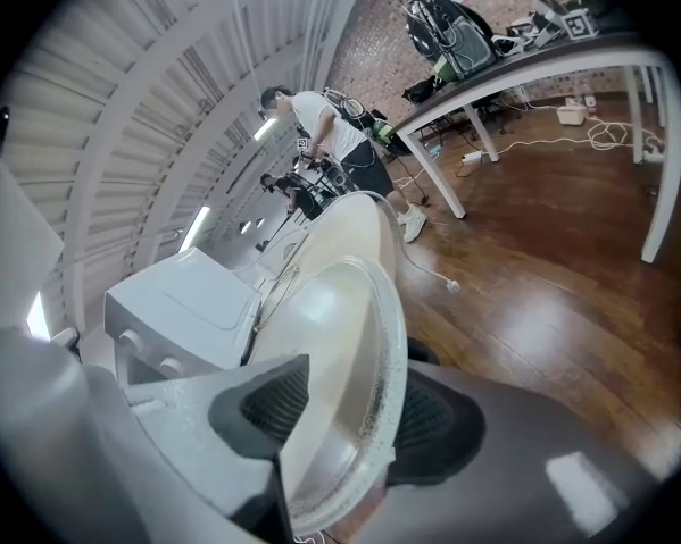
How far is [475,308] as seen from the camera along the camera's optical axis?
0.600m

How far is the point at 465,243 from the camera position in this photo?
0.815 metres

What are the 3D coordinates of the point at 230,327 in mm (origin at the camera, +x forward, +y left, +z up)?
(266, 196, -98)

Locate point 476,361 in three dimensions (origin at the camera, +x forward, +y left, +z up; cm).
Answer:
(48.3, -50.4, -33.4)

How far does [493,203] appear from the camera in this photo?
2.495 feet

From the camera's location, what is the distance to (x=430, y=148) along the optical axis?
1.899 m

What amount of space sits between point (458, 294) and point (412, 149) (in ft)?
2.535

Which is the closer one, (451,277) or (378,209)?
(378,209)

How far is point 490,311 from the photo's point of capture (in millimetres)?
542

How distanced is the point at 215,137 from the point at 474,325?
3256 mm

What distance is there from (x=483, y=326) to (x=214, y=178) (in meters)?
4.619

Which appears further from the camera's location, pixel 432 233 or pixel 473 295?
pixel 432 233

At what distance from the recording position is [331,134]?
87.2 cm

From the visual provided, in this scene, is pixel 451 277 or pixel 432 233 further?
pixel 432 233

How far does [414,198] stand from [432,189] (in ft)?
0.676

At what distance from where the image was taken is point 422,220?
3.904 ft

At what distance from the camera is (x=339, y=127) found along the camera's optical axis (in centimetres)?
84.0
